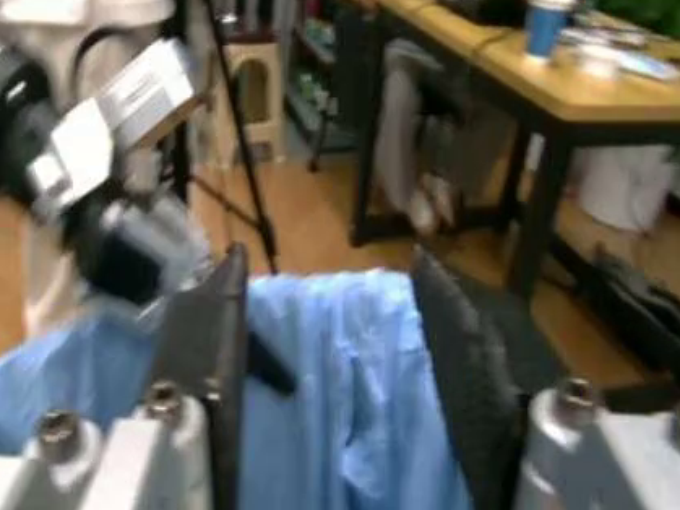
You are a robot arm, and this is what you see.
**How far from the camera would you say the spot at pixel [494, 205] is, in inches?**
Looks like 94.9 inches.

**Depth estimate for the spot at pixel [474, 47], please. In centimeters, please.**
137.2 centimeters.

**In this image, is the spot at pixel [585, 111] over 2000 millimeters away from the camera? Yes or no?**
No

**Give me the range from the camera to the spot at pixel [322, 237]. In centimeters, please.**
Depth: 218.0 centimeters.

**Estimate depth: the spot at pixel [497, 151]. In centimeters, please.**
I'd estimate 222.3 centimeters.

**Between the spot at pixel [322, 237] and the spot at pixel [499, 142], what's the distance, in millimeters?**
Just about 761 millimeters.

